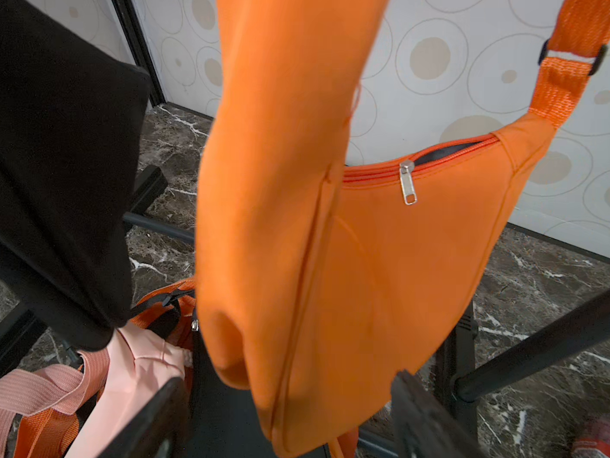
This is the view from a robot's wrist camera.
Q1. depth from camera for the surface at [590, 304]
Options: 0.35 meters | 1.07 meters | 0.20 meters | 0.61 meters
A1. 0.20 meters

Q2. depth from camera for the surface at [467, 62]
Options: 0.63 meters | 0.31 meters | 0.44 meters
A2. 0.44 meters

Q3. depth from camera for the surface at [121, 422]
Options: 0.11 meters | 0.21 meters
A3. 0.21 meters

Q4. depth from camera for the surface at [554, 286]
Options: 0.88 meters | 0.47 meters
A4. 0.47 meters

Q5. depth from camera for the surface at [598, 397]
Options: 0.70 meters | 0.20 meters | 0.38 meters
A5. 0.38 meters

